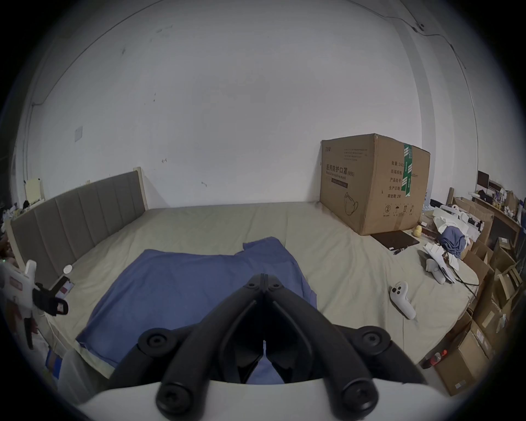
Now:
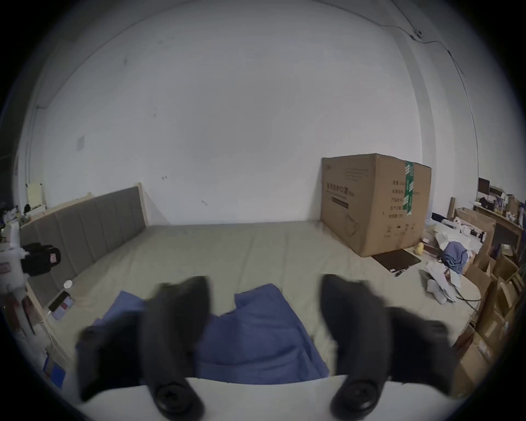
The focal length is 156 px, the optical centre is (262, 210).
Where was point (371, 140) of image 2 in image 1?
[370, 125]
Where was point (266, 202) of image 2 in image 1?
[265, 183]
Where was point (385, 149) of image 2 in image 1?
[384, 134]
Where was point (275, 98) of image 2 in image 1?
[275, 81]
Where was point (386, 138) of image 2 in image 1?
[385, 124]
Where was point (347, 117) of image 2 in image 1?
[347, 101]
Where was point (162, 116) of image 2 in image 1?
[161, 100]
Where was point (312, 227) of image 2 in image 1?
[312, 207]
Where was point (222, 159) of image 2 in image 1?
[222, 140]
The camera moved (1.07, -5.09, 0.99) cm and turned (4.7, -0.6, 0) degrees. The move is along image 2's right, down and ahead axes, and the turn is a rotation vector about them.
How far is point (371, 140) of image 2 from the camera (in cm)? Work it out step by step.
Same point in image 1: (370, 125)
Lens distortion: too large to triangulate
Depth ≈ 105.5 cm
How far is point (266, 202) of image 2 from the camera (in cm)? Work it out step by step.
Same point in image 1: (265, 183)
Lens distortion: small
Corrected for the turn = (265, 183) rotated by (-4.7, 0.6, 0) degrees = (267, 196)
Shift in y = 196 - 202 = -6 px, too small to triangulate
Depth ≈ 118.6 cm
